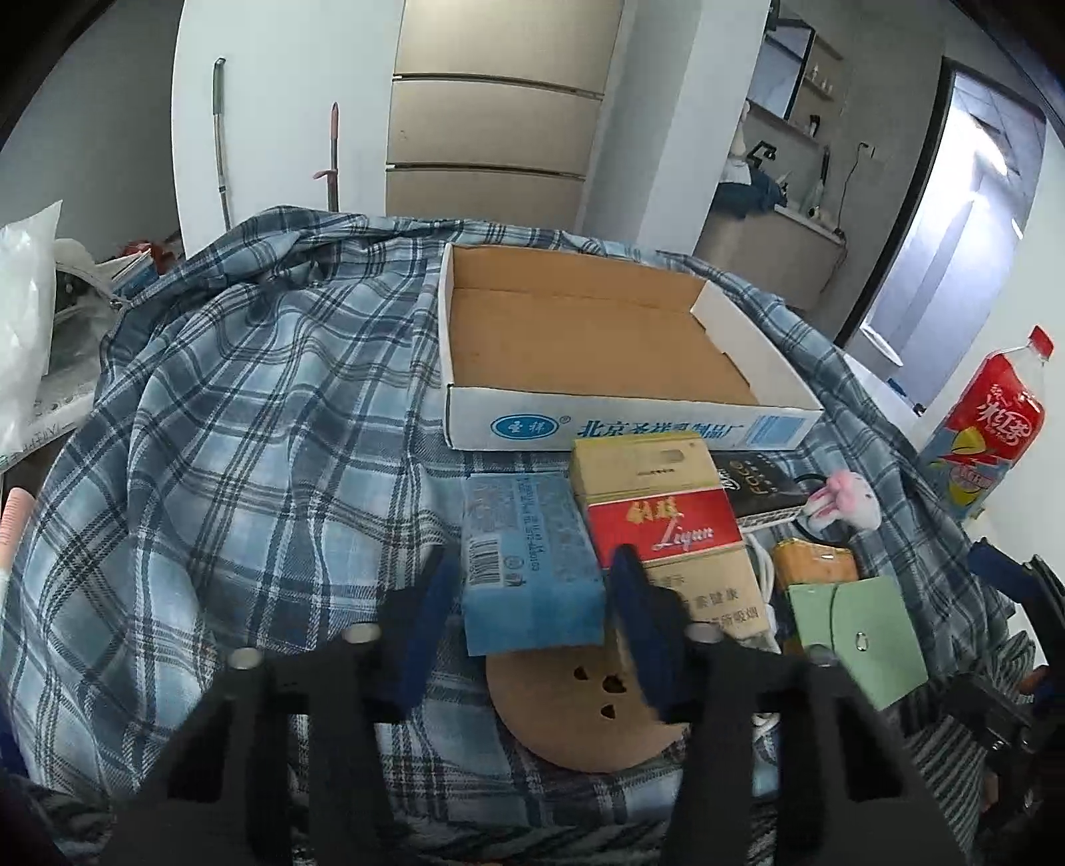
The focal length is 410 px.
[request] With x growing to the right, is centre_x minus the blue checked cloth at (x=260, y=470)'s x greater than zero?
(A) yes
(B) no
[reply] A
[request] Which side of the blue checked cloth at (x=260, y=470) would you tap to send it toward the middle of the picture, right or left?
(A) left
(B) right
[reply] A
